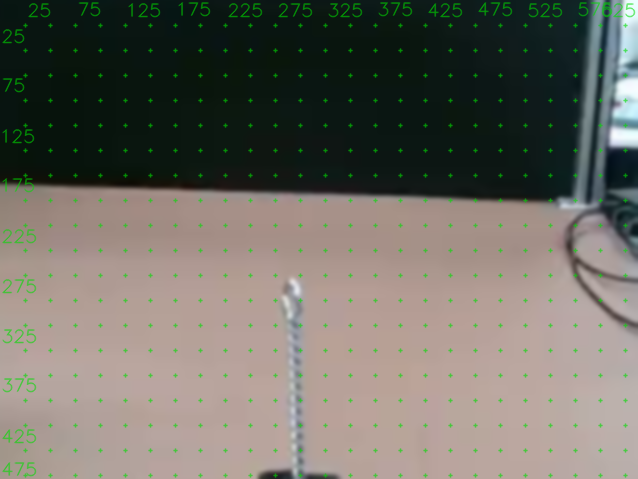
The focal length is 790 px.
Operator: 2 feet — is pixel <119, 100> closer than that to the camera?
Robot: no
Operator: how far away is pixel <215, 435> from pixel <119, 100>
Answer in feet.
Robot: About 2.9 feet apart.
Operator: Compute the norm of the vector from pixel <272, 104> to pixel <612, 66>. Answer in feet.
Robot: roughly 1.9 feet
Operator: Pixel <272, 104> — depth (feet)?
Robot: Close to 4.5 feet.
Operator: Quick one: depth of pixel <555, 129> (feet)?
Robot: About 4.4 feet.
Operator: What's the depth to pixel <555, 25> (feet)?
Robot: Roughly 4.2 feet from the viewpoint.
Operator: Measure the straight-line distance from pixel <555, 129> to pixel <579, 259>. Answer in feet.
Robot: About 1.1 feet.
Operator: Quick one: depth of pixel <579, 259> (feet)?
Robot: That's 3.5 feet.
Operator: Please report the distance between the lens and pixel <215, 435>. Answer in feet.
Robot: Estimated at 2.1 feet.
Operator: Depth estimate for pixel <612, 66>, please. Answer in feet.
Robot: The depth is 4.2 feet.
